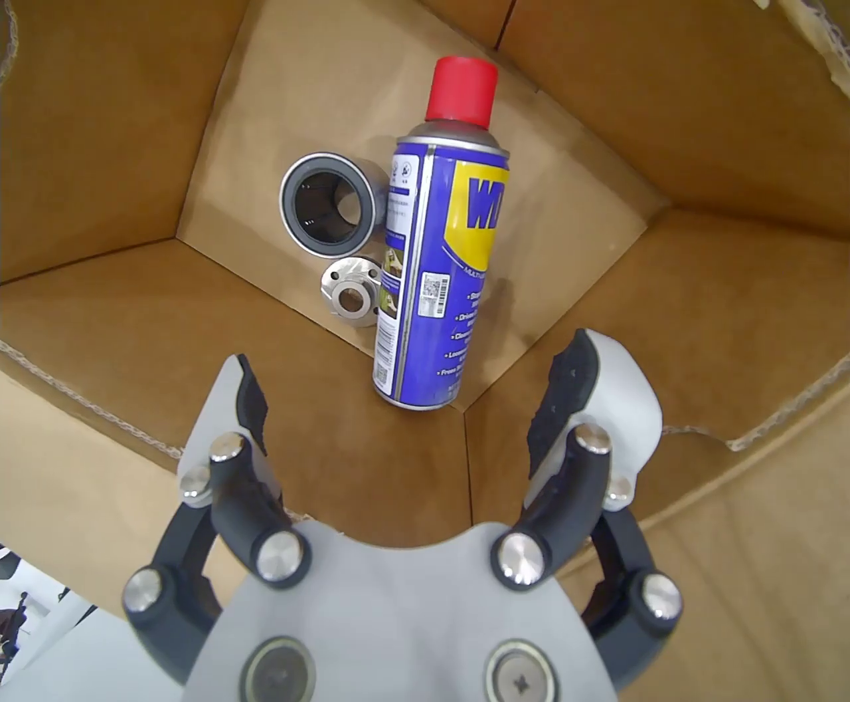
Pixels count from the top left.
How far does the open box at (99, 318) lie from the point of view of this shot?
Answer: approximately 16.1 cm
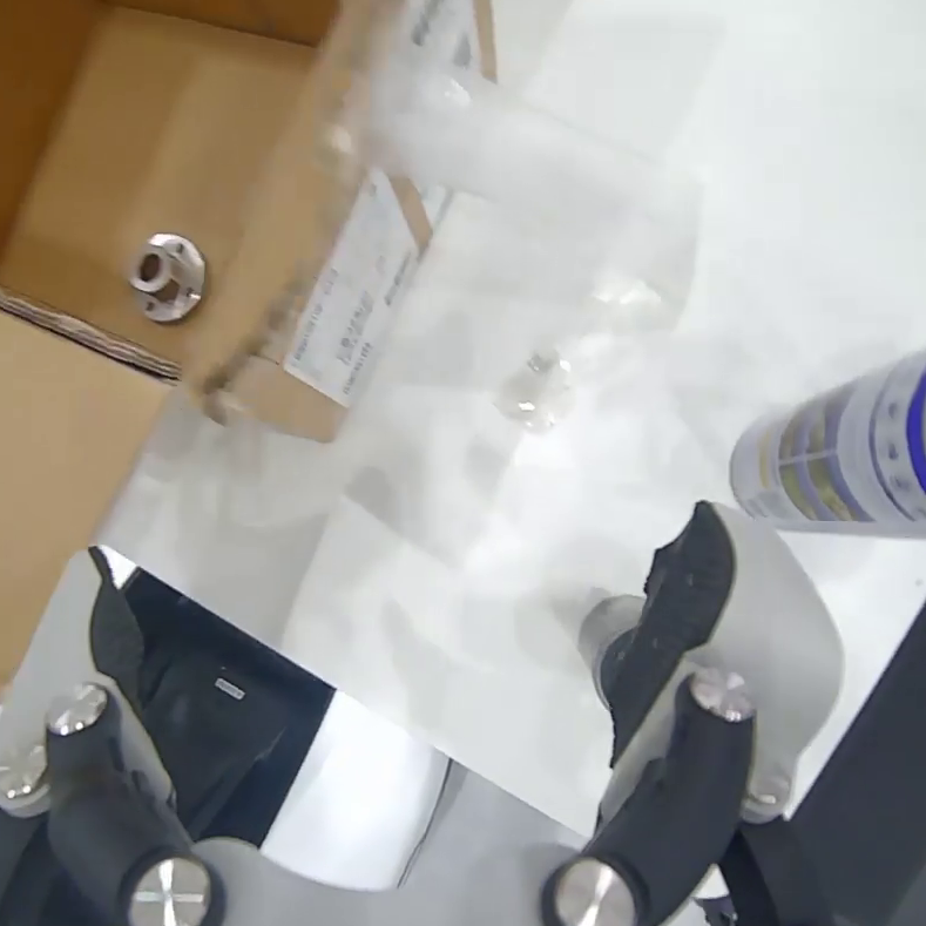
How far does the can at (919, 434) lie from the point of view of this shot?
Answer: approximately 15.0 cm
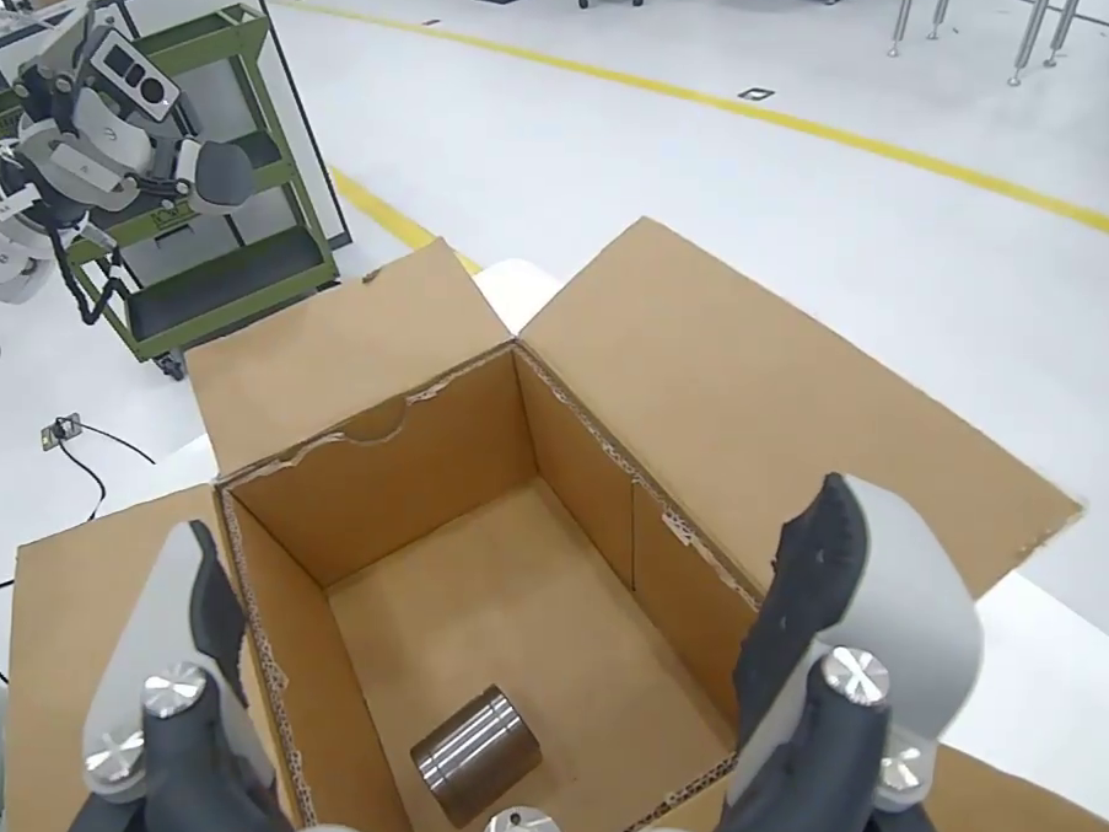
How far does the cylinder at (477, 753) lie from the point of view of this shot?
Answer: approximately 36.0 cm
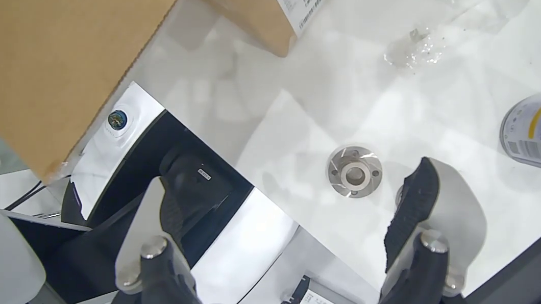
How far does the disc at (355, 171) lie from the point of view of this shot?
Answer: approximately 25.2 cm
